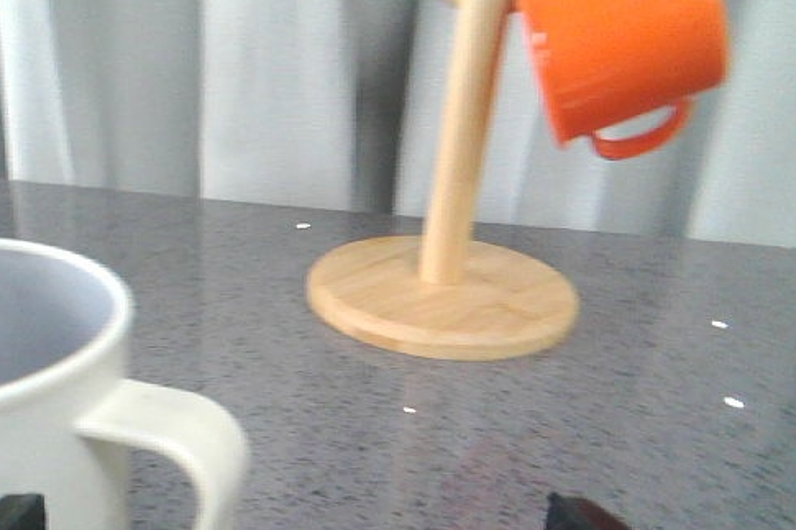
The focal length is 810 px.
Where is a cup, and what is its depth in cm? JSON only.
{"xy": [621, 50], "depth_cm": 31.0}
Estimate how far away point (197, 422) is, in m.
0.141
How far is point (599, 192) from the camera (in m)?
0.506
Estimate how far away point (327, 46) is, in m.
0.486
